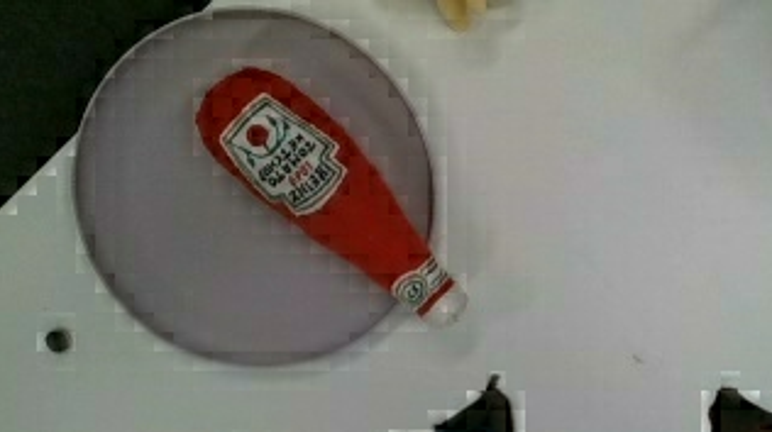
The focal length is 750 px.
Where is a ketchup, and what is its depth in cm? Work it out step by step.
Location: (328, 203)
Endpoints: (215, 86), (464, 307)
Size in the image = √((464 - 215)² + (307 - 86)²) = 333 px
Physical size ≈ 20.7 cm
Distance from the camera = focal length · physical size / size in the image = 750 · 20.7 / 333 = 46.6 cm
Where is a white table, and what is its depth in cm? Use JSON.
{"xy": [673, 220], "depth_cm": 52.5}
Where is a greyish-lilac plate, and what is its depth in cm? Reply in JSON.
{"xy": [172, 267], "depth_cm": 51.8}
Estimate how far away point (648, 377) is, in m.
0.518
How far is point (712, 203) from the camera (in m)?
0.526
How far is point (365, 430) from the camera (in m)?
0.516
